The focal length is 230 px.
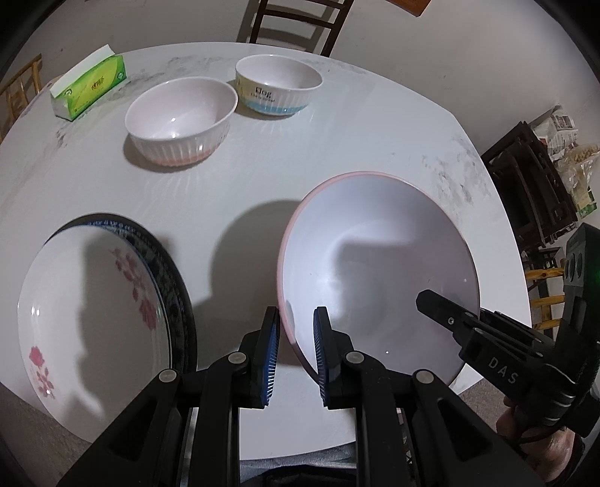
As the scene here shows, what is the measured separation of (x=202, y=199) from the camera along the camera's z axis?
0.660 ft

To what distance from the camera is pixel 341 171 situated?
26.2 centimetres

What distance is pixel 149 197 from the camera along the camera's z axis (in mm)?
186

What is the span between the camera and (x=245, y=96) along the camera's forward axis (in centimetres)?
22.3

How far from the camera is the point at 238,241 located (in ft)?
0.647

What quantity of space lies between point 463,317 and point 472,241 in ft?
0.886

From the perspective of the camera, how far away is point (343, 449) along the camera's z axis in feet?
0.546

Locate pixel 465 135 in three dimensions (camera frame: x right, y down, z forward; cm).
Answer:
(50.8, -36.3, 49.5)

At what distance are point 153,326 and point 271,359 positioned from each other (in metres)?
0.103

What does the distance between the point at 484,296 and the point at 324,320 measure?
1.078 ft

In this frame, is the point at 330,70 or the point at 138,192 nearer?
the point at 138,192

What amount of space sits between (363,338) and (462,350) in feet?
0.288

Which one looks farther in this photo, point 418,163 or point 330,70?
point 330,70

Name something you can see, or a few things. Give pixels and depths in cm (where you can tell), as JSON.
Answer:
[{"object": "flowered plate", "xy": [93, 318]}, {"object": "large pink-rimmed white bowl", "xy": [379, 270], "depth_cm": 18.9}, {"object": "blue band", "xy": [273, 108]}, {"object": "green tissue box", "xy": [89, 86]}]

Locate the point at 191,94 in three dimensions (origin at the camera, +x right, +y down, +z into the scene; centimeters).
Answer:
(-12.1, -18.0, 19.3)

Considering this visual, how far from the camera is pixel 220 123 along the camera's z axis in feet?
0.539

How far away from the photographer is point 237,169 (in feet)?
0.731

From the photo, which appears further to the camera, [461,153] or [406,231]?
[461,153]
